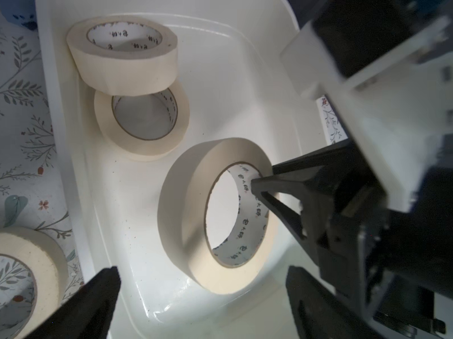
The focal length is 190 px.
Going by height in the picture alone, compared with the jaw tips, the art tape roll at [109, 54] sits higher.
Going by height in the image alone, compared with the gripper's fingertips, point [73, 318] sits lower.
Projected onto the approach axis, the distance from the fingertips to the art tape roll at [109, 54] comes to 14.9 cm.
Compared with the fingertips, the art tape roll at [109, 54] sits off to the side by 8.8 cm to the left.
